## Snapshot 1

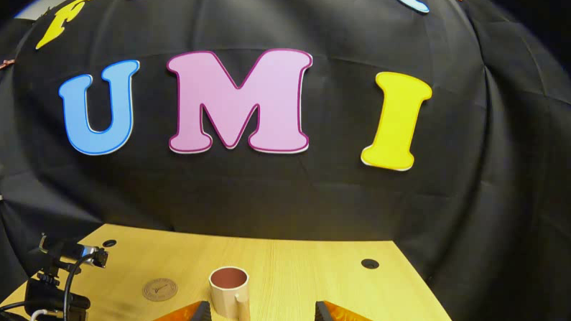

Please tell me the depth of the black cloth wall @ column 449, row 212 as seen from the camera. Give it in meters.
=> 0.654 metres.
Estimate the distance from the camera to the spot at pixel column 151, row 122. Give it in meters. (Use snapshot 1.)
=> 0.531 metres.
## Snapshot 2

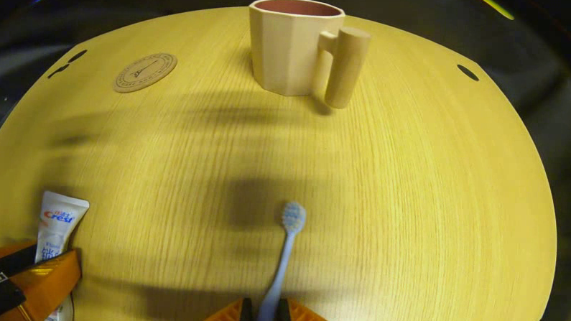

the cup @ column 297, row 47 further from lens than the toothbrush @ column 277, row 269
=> Yes.
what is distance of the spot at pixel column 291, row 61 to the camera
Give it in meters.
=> 0.178 metres.
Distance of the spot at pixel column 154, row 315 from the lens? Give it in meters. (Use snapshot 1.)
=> 0.312 metres.
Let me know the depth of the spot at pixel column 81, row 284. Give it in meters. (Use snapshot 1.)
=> 0.342 metres.
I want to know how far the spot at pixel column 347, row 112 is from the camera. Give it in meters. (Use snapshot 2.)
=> 0.211 metres.
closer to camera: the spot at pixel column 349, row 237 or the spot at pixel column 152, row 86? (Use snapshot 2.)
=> The spot at pixel column 349, row 237.
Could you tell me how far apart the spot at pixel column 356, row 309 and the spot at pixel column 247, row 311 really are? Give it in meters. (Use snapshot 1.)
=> 0.237 metres.
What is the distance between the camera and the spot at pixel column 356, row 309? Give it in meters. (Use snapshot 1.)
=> 0.370 metres.
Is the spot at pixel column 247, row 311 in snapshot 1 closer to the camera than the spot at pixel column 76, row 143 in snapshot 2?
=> No.
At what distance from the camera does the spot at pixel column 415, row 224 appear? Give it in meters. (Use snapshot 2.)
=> 0.156 metres.
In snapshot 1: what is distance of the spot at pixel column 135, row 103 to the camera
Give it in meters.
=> 0.508 metres.
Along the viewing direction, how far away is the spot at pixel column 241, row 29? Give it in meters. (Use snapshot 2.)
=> 0.301 metres.
